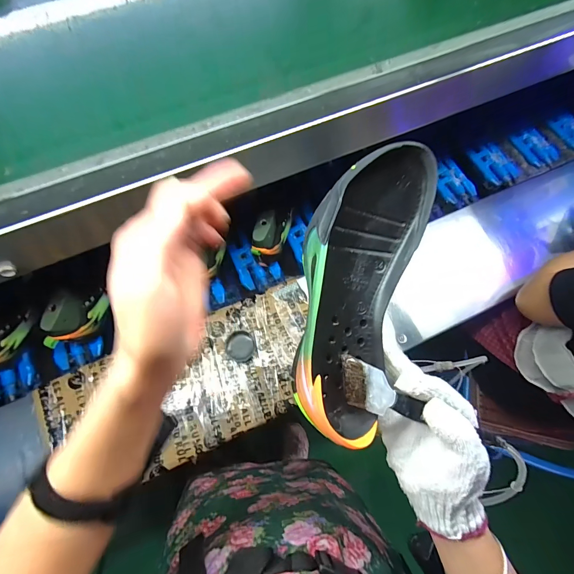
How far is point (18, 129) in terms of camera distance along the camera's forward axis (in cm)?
35.4

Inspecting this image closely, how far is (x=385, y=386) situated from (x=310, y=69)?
0.379 m

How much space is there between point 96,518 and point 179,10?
561 mm

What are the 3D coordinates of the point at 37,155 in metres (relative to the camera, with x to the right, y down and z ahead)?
(-0.271, -0.143, 0.349)

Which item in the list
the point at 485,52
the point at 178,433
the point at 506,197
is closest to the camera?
the point at 485,52

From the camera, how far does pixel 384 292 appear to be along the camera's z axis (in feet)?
0.923

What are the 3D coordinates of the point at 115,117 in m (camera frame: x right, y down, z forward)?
(-0.193, -0.191, 0.361)

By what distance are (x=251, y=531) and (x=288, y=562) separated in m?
0.067

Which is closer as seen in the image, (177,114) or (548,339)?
(177,114)

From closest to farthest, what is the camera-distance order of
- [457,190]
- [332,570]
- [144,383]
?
[144,383] < [332,570] < [457,190]

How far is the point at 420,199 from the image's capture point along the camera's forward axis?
0.907 feet

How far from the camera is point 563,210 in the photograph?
1.236 metres

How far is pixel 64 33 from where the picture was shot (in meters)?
0.404

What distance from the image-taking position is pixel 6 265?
13.95 inches

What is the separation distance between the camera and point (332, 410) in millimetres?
277

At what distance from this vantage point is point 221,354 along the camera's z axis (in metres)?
0.644

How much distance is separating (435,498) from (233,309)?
1.580ft

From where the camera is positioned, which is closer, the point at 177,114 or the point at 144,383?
the point at 144,383

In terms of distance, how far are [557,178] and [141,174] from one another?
1468mm

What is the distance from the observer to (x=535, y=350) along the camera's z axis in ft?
2.209

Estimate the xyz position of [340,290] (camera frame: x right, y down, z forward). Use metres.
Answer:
(0.046, 0.003, 0.276)

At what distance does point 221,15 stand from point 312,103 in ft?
0.603

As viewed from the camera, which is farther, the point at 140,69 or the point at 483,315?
the point at 483,315
